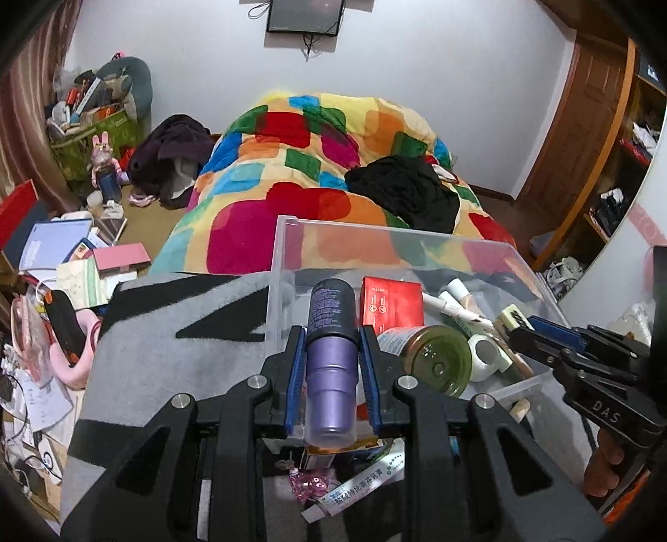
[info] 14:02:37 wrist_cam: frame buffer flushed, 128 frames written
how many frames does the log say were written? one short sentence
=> the log says 128 frames were written.
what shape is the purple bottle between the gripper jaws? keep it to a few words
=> a cylinder with a narrower neck
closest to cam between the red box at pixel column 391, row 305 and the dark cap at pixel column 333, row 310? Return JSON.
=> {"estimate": "dark cap"}
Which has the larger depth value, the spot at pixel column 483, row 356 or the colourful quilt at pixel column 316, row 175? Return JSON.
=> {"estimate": "colourful quilt"}
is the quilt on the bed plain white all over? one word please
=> no
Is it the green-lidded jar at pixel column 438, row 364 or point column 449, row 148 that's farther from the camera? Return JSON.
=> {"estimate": "point column 449, row 148"}
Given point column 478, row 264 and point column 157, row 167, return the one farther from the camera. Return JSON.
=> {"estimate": "point column 157, row 167"}
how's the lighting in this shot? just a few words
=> bright enough, fairly even indoor light
